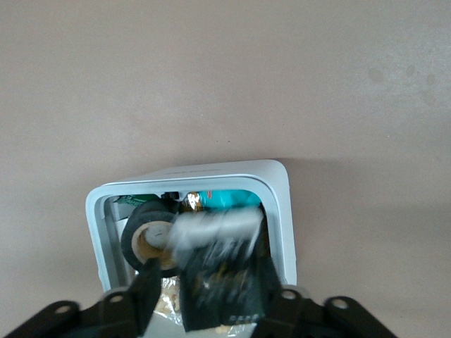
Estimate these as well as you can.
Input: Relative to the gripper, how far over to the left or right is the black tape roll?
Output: 4.0 cm to the left
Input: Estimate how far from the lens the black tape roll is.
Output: ~18.5 cm
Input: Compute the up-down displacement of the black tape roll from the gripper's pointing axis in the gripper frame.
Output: 2.8 cm up
